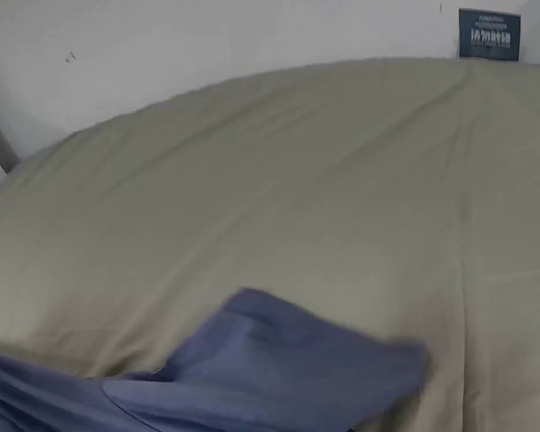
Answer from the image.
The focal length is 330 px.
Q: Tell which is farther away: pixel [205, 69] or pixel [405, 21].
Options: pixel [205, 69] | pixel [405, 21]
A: pixel [205, 69]
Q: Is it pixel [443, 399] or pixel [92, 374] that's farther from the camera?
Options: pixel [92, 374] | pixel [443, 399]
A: pixel [92, 374]
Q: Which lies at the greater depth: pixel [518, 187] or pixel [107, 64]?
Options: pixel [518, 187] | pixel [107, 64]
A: pixel [107, 64]
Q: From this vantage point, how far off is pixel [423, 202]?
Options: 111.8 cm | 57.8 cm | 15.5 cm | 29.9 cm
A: 29.9 cm
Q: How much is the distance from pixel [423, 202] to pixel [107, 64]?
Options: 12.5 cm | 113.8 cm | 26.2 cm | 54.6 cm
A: 113.8 cm
